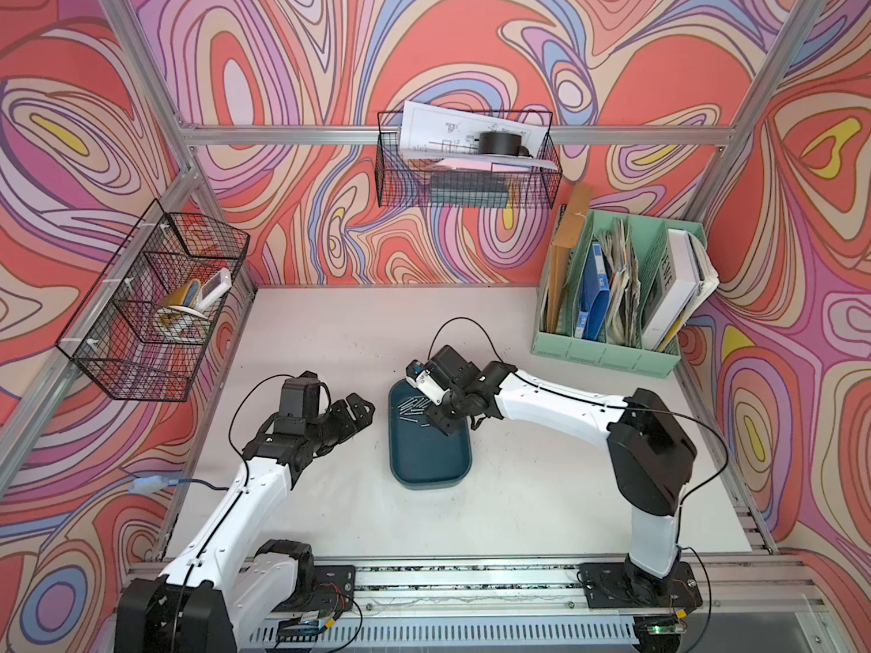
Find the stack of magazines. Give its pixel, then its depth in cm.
(623, 328), 101.8 cm
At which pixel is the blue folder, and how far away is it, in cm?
(588, 323), 99.8 cm
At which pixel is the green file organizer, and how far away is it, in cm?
(599, 290), 91.9 cm
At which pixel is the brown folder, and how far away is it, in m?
(572, 223), 0.879 m
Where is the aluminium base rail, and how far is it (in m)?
(448, 604), 0.739 m
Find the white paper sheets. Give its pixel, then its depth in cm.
(428, 132), 87.4 cm
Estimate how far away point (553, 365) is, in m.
1.058
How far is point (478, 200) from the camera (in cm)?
84.5
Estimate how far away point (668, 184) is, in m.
1.028
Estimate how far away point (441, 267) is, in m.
1.225
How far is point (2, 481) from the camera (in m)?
0.521
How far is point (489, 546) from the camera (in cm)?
80.9
